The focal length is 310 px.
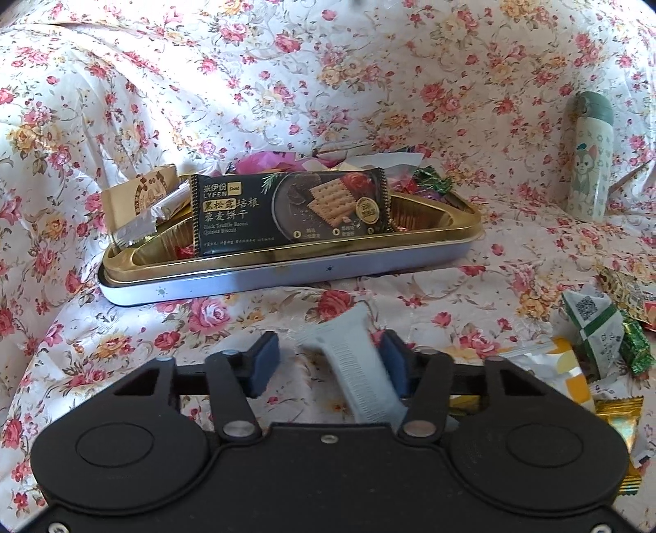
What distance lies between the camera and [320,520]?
1.44 inches

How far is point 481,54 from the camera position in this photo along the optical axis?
0.244 meters

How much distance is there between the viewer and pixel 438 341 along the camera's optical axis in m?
0.160

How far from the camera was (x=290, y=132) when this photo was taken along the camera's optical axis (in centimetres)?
34.5

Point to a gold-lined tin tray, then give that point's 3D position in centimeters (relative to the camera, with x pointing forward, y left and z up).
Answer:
(287,274), at (18.5, 2.6, -0.4)

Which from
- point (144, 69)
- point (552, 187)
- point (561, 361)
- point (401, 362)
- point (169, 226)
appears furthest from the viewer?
point (552, 187)

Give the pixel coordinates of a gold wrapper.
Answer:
[619,414]

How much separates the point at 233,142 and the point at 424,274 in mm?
262

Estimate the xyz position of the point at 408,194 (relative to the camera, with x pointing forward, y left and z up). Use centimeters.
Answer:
(22.1, -5.9, 5.4)

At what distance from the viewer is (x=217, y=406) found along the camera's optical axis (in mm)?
66

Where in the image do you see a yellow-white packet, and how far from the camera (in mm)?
[550,369], 122 mm

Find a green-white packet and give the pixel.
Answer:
(595, 324)

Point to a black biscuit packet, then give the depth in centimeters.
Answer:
(289, 213), 18.7 centimeters

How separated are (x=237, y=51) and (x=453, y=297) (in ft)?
1.022

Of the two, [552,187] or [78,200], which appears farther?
[552,187]

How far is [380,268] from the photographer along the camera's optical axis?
0.197 metres

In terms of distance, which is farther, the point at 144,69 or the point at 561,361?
the point at 144,69

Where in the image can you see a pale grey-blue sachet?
(361,369)

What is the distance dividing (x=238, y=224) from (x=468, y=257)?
170 millimetres

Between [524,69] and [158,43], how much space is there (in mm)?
420

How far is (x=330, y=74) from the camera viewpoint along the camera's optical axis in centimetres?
28.2

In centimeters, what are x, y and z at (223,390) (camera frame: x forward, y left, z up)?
(7.4, 2.9, -3.3)

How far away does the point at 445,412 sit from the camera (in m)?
0.063
